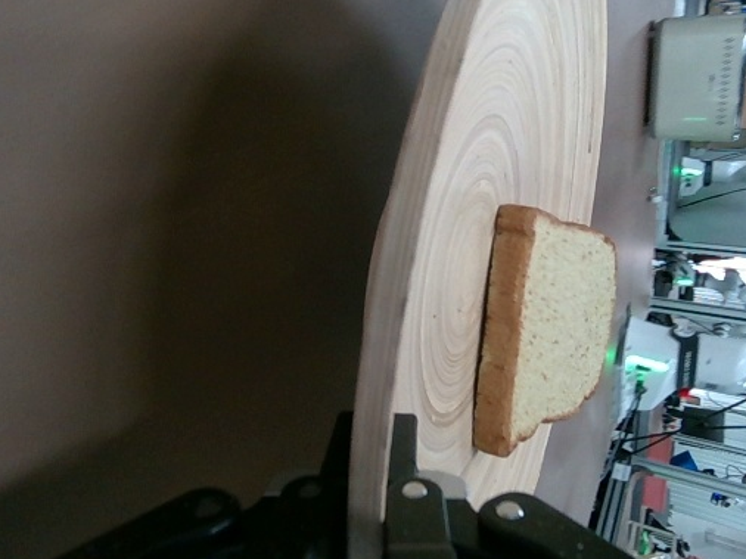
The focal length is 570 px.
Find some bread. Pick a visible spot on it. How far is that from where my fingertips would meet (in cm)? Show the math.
Where the fingertips would meet: pixel (375, 446), depth ≈ 16.4 cm
Bread: pixel (552, 272), depth ≈ 26.0 cm
Ahead = object depth - fingertip depth = 26.0 - 16.4 = 9.6 cm
Right of the fingertips ≈ 7.4 cm
Down from the fingertips ≈ -4.3 cm
Straight-line distance = sqrt(ahead^2 + right^2 + down^2) = sqrt(9.6^2 + 7.4^2 + (-4.3)^2) = 12.9 cm
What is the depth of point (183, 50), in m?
0.156
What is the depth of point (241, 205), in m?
0.181
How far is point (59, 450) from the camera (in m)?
0.135
